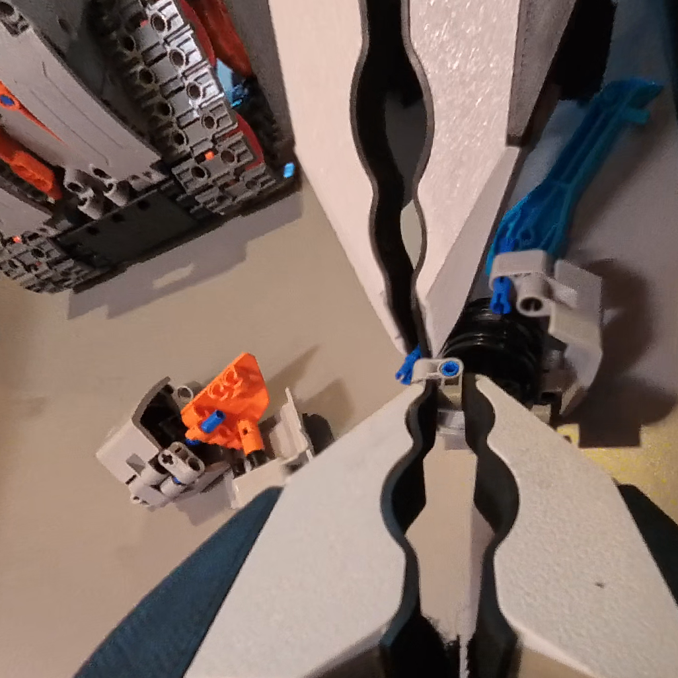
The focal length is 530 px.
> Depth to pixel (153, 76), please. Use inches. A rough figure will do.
10 inches.
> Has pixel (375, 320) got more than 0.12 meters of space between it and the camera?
Yes.
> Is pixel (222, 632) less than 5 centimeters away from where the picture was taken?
No.
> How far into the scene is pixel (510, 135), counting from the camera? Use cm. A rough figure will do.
13 centimeters.
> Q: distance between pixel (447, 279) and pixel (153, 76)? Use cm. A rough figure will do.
17 centimeters.
